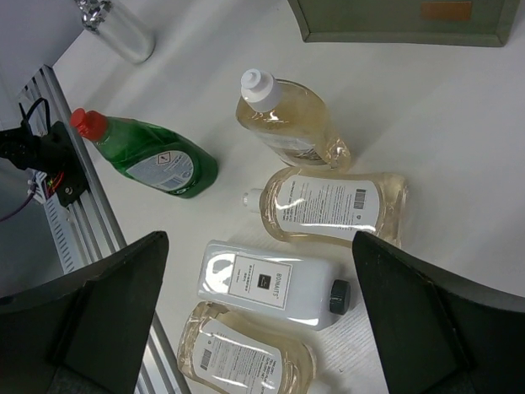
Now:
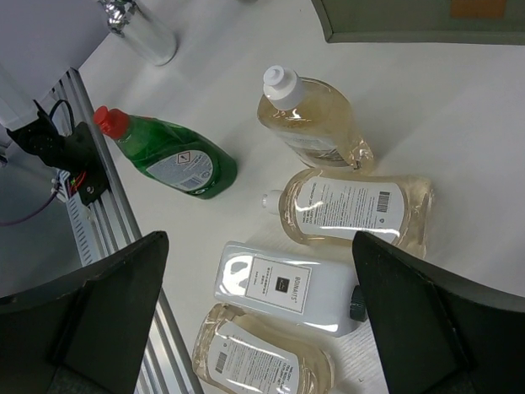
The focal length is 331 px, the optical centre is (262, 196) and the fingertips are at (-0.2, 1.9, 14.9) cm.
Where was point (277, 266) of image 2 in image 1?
[259, 263]
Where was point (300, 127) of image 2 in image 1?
[278, 128]
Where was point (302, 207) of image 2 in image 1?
[282, 206]
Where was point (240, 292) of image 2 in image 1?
[223, 289]
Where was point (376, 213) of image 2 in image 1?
[353, 210]
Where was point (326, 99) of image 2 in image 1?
[303, 100]
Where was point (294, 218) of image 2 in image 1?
[274, 216]
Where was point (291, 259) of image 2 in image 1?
[273, 256]
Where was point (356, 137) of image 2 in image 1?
[333, 136]
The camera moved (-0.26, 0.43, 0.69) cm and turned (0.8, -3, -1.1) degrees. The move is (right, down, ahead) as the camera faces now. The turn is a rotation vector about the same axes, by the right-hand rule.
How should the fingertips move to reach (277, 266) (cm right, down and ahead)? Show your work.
Same point in image 1: (259, 263)
Lens distortion: small
With the camera's turn undone = (259, 263) rotated by (-0.8, 3, 1.1) degrees = (275, 268)
Parallax in x = 275 − 277 = -2 px, too small to triangulate
Depth ≈ 37.0 cm
Right of the camera = (x − centre x) × depth / focal length = (277 − 262) × 37.0 / 331 = 1.7 cm
Down from the camera = (y − centre y) × depth / focal length = (266 − 196) × 37.0 / 331 = 7.8 cm
From the fingertips = (right, down, depth) − fingertips = (1.7, 7.8, 37.0) − (-0.2, 1.9, 14.9) = (1.9, 5.9, 22.1) cm
Would closing now pinch that exact spot? no
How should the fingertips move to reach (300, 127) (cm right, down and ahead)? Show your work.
Same point in image 1: (278, 128)
Lens distortion: small
With the camera's turn undone = (278, 128) rotated by (-0.8, 3, 1.1) degrees = (297, 133)
Parallax in y = 133 − 127 = 6 px, too small to triangulate
Depth ≈ 29.1 cm
Right of the camera = (x − centre x) × depth / focal length = (300 − 262) × 29.1 / 331 = 3.3 cm
Down from the camera = (y − centre y) × depth / focal length = (127 − 196) × 29.1 / 331 = -6.1 cm
From the fingertips = (right, down, depth) − fingertips = (3.3, -6.1, 29.1) − (-0.2, 1.9, 14.9) = (3.5, -8.0, 14.2) cm
Would closing now pinch that exact spot? no
